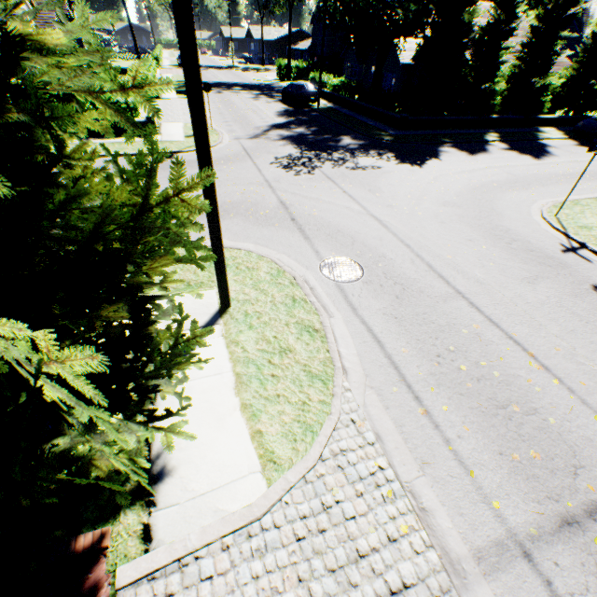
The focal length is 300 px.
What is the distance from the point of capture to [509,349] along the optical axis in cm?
580

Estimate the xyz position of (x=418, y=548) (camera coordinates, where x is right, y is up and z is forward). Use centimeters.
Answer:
(136, -284, 339)

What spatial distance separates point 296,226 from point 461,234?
17.0ft

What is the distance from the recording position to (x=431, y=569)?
326 cm

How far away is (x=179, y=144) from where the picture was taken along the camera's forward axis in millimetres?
15281

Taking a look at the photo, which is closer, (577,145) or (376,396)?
(376,396)

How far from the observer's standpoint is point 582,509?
12.4ft

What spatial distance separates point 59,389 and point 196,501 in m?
2.99

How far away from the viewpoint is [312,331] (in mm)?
5789

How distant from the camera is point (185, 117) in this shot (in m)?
20.6

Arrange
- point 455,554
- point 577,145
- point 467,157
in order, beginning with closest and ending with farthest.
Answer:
point 455,554 < point 467,157 < point 577,145

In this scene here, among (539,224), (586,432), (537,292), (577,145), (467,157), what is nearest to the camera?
(586,432)

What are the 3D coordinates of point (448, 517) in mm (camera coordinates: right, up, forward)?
(1828, -2671, 3645)

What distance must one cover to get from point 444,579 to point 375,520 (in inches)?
32.5

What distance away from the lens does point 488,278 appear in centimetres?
763

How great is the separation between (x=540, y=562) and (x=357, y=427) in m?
2.38

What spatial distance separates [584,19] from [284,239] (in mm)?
65270

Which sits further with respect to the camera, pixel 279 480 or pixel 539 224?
pixel 539 224

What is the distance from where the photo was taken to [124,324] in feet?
8.95

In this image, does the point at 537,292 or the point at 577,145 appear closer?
the point at 537,292

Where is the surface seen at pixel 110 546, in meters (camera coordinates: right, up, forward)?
(-2.07, -2.73, 3.29)

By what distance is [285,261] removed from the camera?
7730 millimetres

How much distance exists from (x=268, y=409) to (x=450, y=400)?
296cm
